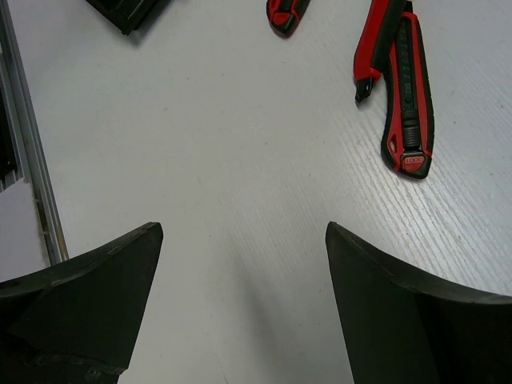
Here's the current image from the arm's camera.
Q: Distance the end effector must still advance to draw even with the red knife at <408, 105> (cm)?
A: 14.4 cm.
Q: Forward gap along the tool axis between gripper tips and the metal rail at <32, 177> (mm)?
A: 218 mm.
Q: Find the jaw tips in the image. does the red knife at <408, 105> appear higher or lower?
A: Higher.
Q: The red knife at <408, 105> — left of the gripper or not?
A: Nope.
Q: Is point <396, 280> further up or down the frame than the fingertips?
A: Down.
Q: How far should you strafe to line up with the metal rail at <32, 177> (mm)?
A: Left by 316 mm.
